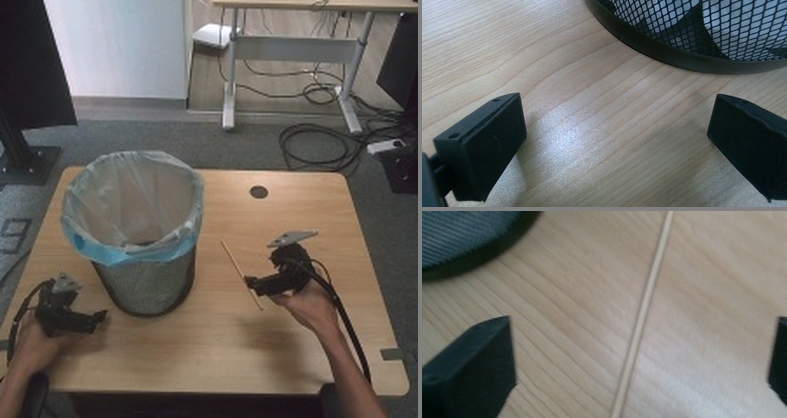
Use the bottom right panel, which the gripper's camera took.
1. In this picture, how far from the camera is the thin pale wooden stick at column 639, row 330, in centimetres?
18.7 cm
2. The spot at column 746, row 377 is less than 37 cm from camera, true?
yes
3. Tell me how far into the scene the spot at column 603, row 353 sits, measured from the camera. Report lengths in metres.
0.184 m
